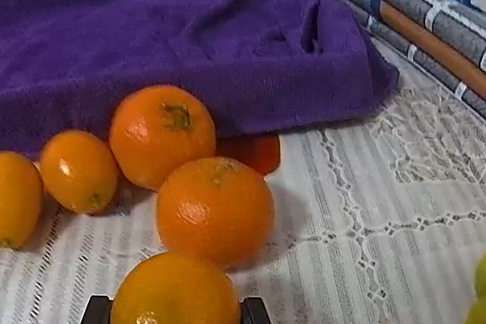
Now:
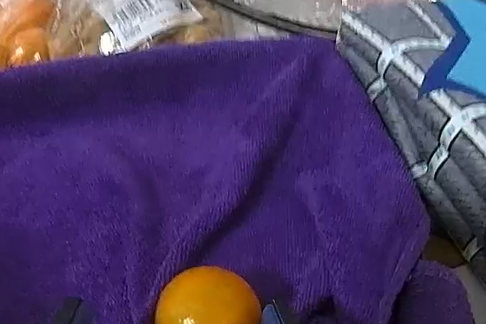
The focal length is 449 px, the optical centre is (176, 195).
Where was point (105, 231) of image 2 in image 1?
[152, 28]
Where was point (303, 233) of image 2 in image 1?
[266, 20]
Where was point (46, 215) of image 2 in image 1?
[114, 28]
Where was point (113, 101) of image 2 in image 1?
out of view
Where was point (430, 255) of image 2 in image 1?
hidden
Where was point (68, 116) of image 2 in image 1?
out of view
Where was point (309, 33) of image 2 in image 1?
out of view
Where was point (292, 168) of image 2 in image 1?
out of view
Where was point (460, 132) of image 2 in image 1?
out of view
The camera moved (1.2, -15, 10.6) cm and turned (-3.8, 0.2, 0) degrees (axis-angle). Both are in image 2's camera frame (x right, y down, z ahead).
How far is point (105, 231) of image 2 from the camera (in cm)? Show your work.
Match in image 1: (152, 28)
Lens distortion: too large to triangulate
Estimated depth ≈ 18.1 cm
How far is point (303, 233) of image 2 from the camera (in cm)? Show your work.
Match in image 1: (266, 20)
Lens distortion: too large to triangulate
Estimated depth ≈ 16.5 cm
